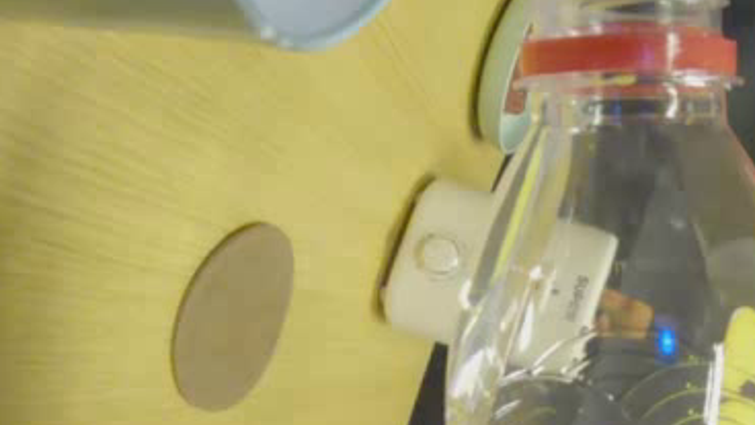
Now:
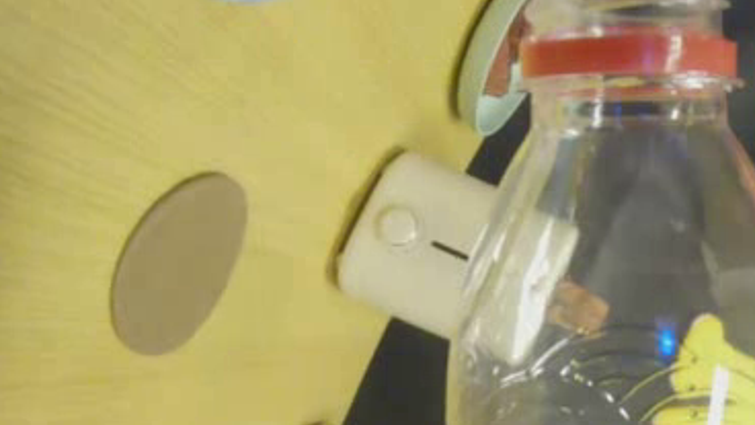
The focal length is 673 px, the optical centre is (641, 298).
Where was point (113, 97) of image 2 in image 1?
[147, 155]
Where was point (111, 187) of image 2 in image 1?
[157, 247]
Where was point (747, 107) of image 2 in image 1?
[753, 98]
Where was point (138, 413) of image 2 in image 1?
out of view
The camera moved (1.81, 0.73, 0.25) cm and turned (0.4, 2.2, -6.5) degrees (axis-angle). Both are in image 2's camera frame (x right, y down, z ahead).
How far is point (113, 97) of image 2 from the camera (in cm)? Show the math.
In image 1: (147, 155)
Lens distortion: too large to triangulate
Depth by eye ≈ 18.7 cm
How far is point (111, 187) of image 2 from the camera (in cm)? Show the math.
In image 1: (157, 247)
Lens distortion: too large to triangulate
Depth by eye ≈ 20.9 cm
